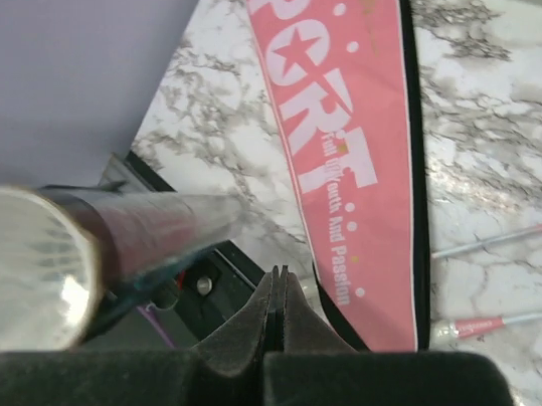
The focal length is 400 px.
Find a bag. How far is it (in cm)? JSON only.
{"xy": [336, 44], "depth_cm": 52.7}
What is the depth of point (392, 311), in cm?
42.1
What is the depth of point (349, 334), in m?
0.435
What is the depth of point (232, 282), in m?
0.599
